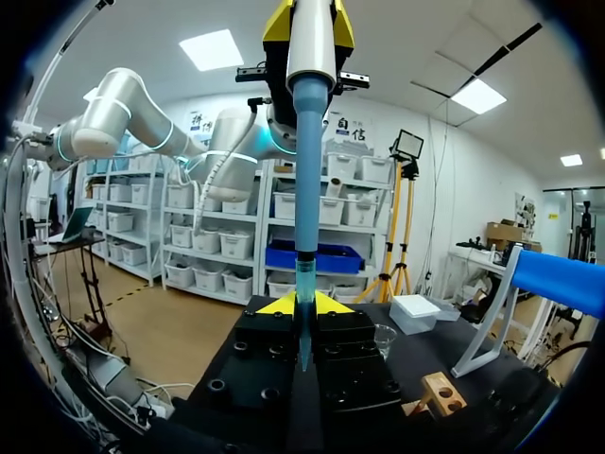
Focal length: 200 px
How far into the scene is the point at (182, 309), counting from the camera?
1525 mm
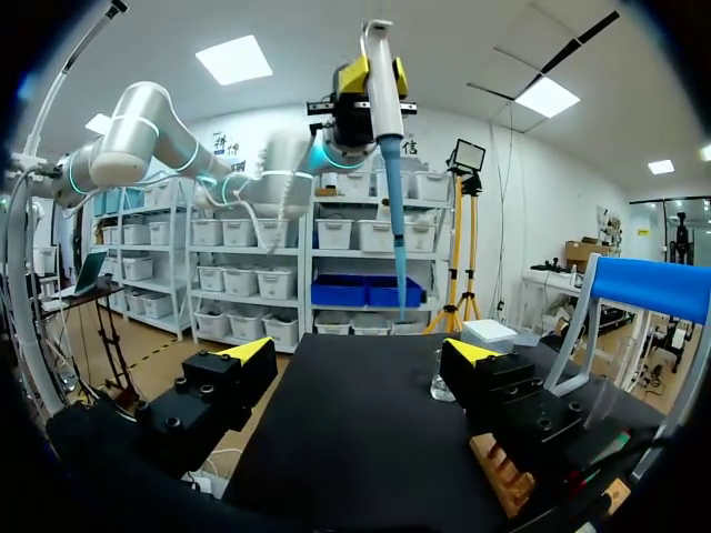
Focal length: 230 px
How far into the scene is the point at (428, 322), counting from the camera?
2225 mm
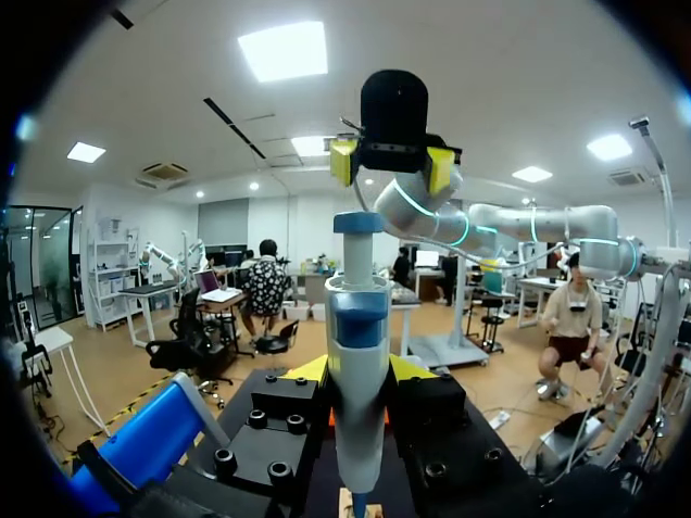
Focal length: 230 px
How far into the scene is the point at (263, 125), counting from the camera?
2234 mm
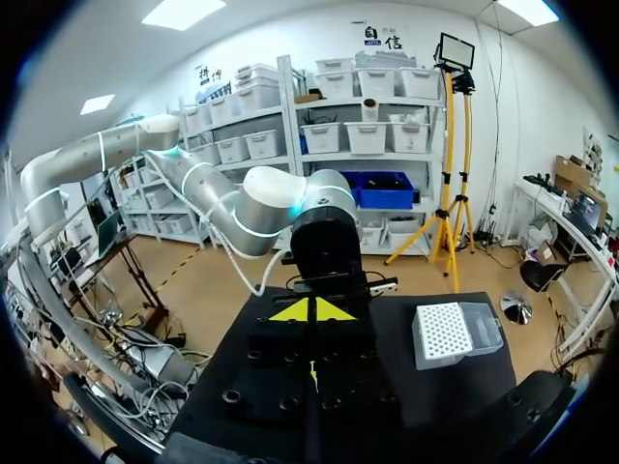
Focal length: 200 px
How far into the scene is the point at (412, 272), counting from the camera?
1569 mm
